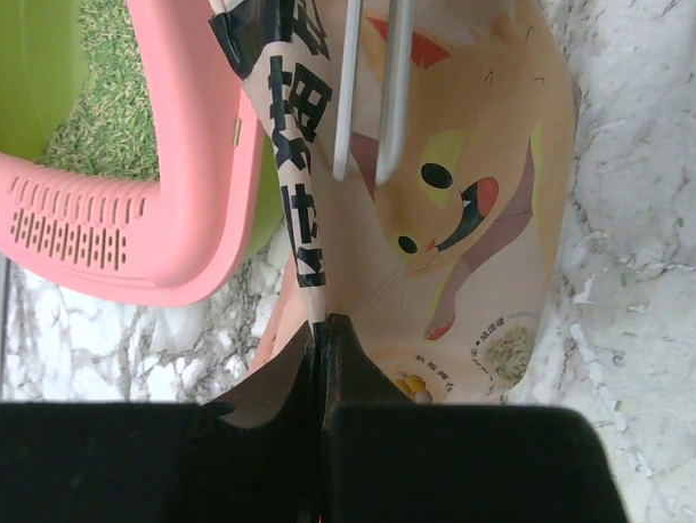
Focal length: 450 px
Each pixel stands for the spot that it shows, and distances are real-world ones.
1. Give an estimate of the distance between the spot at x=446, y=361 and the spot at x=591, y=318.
0.114 meters.
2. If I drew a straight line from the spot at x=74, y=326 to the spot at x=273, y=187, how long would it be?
0.312 meters.
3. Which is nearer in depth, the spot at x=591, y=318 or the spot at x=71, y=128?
The spot at x=591, y=318.
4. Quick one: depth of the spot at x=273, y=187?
0.277 meters.
